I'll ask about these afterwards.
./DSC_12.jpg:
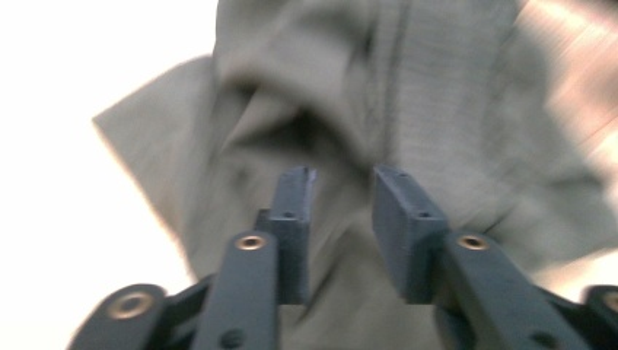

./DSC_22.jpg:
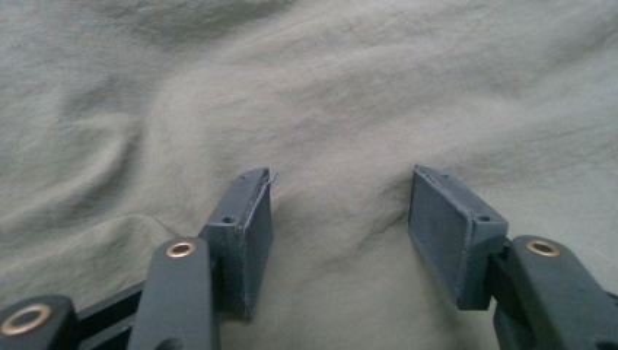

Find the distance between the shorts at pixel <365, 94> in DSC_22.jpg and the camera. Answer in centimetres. 12.2 centimetres
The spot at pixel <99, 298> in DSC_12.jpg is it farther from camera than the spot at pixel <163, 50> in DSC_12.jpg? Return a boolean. false
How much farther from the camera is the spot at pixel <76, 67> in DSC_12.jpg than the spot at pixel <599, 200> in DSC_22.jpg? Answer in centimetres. 14.0 centimetres
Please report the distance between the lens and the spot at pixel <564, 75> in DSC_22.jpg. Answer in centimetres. 12.0 centimetres
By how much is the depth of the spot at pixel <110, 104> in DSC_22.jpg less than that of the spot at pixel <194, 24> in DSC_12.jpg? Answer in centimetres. 14.7 centimetres
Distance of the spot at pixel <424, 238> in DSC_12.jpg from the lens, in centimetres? 7.4 centimetres
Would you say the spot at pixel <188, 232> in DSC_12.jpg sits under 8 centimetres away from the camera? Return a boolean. false
